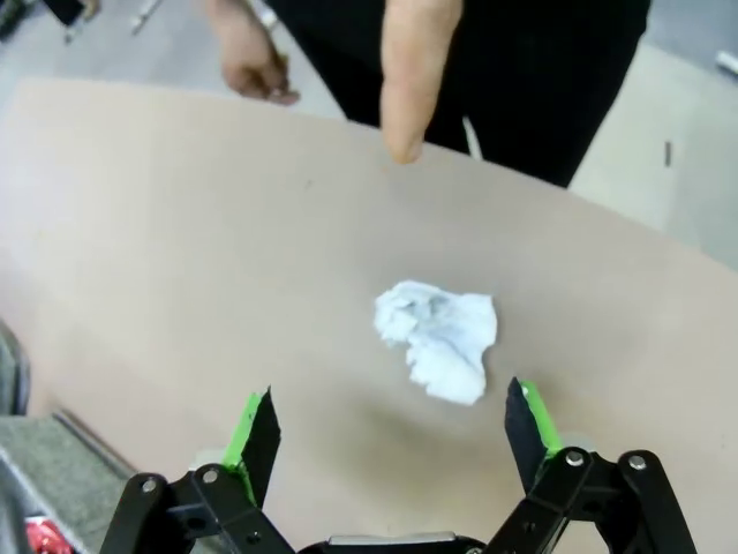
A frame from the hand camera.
distance from camera to pixel <524, 278>	21 cm
dist pixel <185, 135> to pixel <524, 278>	26 cm
farther target (pixel <185, 135>, pixel <349, 224>)	pixel <185, 135>
distant one of pixel <151, 493>, pixel <115, 294>	pixel <115, 294>
